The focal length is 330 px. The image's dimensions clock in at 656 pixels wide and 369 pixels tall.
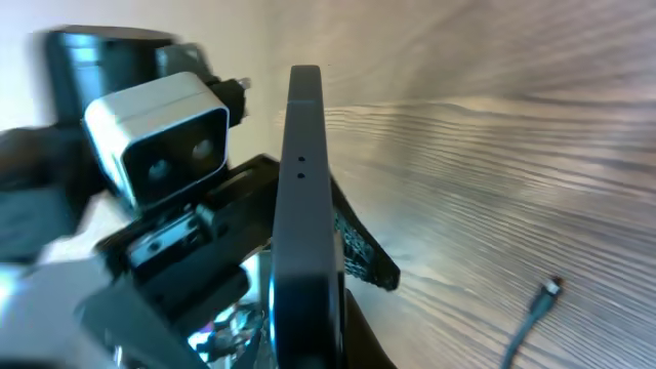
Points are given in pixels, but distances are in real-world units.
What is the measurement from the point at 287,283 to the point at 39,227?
207mm

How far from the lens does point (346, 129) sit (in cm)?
50.2

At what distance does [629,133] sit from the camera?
0.17 metres

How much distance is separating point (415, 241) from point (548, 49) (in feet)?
0.69

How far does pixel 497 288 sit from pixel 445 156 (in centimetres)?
11.9

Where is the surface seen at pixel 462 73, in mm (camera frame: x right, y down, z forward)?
(116, -92, 279)

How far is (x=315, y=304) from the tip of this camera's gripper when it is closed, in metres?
0.03

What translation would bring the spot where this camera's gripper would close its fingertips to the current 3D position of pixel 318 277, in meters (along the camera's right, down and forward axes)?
(-0.001, -0.017, -0.030)

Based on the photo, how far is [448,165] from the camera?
30.3 centimetres

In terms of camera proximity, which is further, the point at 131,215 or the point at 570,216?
the point at 570,216

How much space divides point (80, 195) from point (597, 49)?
308 mm

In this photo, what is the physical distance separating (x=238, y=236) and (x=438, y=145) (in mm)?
213

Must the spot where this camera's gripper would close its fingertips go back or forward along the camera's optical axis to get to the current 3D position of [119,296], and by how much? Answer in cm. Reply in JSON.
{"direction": "forward", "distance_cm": 3.0}

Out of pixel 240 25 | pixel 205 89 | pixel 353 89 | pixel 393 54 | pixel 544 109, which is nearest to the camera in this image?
pixel 205 89

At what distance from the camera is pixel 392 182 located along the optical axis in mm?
392

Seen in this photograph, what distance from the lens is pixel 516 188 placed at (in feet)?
0.78

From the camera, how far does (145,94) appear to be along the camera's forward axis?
0.12 meters

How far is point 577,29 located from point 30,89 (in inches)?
37.45

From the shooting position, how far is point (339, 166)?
0.54 m

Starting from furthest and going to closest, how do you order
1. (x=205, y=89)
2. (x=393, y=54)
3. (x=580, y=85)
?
(x=393, y=54) > (x=580, y=85) > (x=205, y=89)

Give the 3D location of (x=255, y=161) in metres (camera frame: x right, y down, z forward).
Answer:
(-0.037, -0.012, 0.179)

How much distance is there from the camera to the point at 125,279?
0.13m

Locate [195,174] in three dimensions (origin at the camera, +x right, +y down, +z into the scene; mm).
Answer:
(-56, -3, 144)

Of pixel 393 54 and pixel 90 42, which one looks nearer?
pixel 90 42

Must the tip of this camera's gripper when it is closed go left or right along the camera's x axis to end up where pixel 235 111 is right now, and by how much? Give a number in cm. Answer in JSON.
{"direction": "left", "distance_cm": 3.8}

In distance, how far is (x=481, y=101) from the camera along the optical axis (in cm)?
26.4
